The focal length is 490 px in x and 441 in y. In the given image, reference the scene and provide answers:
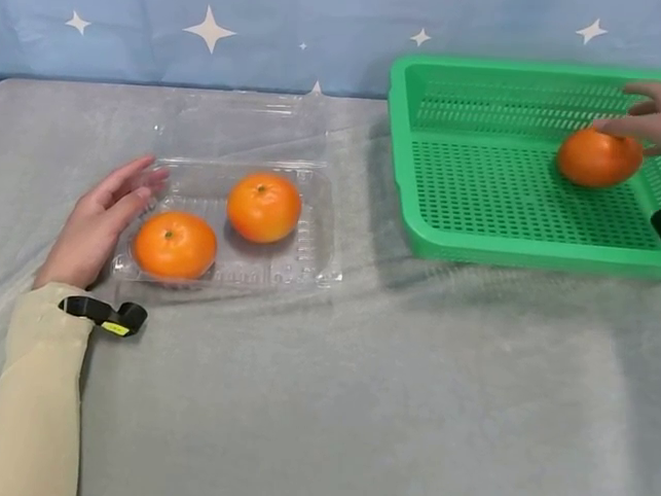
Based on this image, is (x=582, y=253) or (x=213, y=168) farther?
(x=213, y=168)

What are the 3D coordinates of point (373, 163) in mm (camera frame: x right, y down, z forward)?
(51, -113, 590)

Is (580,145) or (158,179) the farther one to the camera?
(580,145)

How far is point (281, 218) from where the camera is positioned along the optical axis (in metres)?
0.47

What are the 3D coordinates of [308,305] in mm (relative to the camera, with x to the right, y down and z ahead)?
(-23, 61, 485)

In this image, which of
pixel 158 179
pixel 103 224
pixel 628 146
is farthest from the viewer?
pixel 628 146

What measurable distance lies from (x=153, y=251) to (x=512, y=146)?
17.73 inches

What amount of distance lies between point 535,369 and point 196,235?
0.34 m

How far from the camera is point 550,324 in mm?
515

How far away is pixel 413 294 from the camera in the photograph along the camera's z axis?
50.9cm

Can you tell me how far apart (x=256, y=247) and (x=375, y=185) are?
0.17 metres

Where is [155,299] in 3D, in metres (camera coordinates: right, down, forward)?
(-0.170, 0.056, 0.460)

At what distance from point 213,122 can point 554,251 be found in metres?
0.40

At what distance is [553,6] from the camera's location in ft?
1.83

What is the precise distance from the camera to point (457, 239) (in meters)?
0.45

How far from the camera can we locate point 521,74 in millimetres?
641

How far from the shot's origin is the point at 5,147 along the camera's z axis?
52.2cm

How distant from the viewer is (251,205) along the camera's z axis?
46.1 cm

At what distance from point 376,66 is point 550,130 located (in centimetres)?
22.6

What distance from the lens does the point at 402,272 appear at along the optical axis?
1.701 ft

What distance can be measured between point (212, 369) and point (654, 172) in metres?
0.54

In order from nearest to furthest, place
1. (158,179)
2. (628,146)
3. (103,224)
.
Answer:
(103,224)
(158,179)
(628,146)

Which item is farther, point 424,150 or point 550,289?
point 424,150
